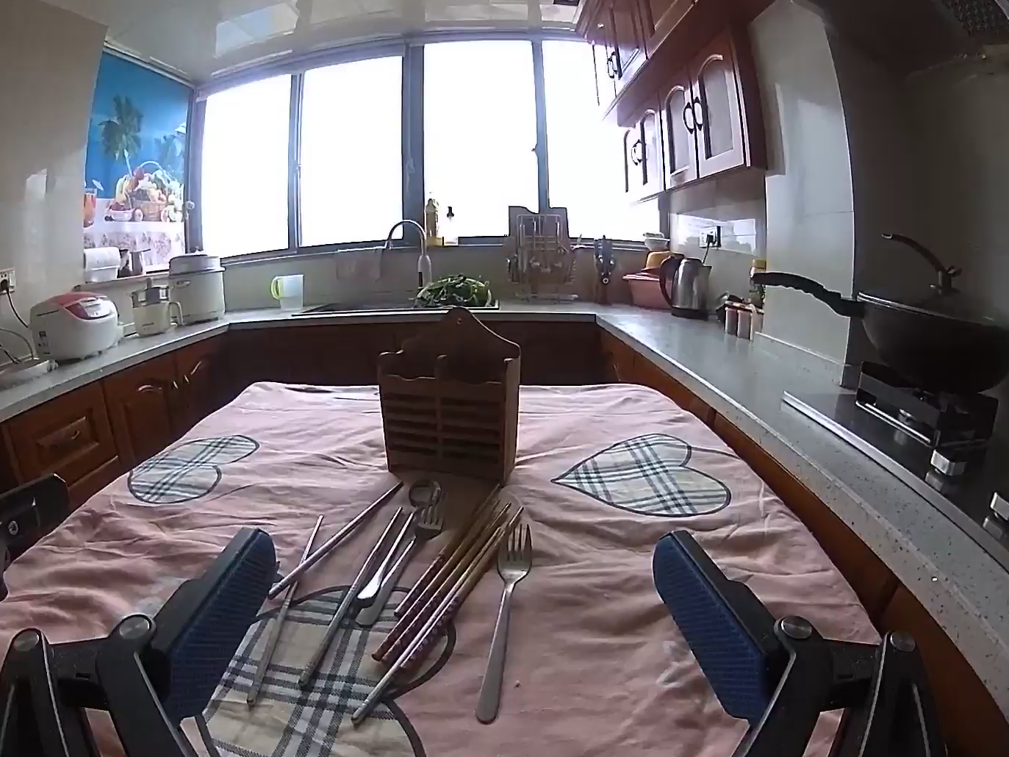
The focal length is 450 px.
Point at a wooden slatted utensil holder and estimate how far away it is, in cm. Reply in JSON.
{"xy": [450, 388], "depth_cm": 47.6}
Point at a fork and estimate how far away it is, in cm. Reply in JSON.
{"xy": [516, 557], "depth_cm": 35.9}
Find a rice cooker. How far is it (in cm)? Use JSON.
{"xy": [193, 275], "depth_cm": 162.9}
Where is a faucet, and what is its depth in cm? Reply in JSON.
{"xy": [425, 262], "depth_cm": 193.1}
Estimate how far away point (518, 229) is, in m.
1.826
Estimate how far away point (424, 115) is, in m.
2.031
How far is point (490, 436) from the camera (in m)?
0.480
